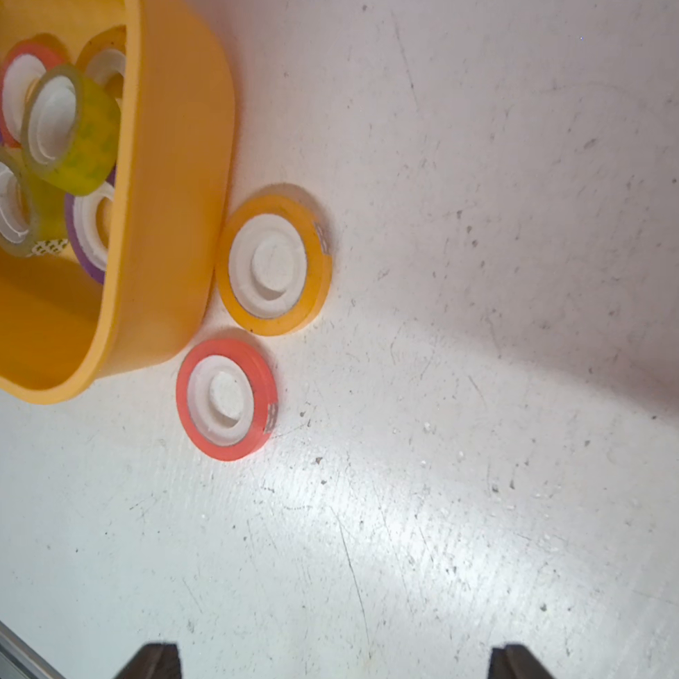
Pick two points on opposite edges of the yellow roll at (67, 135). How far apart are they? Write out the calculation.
Real span ≈ 4.5 cm
Edges: (40, 177), (100, 87)
Span in the image = sqrt((100 - 40)^2 + (177 - 87)^2) = 108 px
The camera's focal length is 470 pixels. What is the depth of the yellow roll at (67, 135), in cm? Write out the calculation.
Distance from the camera = focal length * real span / span in the image = 470 * 4.5 / 108 = 19.6 cm
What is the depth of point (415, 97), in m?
0.170
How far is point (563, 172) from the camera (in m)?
0.153
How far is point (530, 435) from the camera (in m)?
0.169
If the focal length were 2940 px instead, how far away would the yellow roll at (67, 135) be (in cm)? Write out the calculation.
Distance from the camera = focal length * real span / span in the image = 2940 * 4.5 / 108 = 122.5 cm
